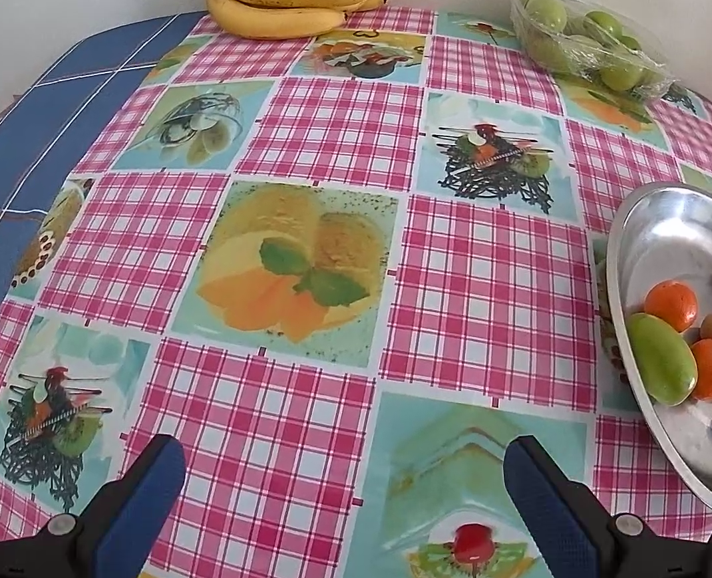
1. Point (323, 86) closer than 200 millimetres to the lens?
no
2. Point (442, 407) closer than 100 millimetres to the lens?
no
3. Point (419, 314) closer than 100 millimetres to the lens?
no
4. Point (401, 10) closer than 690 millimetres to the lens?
yes
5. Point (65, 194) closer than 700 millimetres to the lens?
yes
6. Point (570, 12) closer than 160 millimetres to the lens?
no
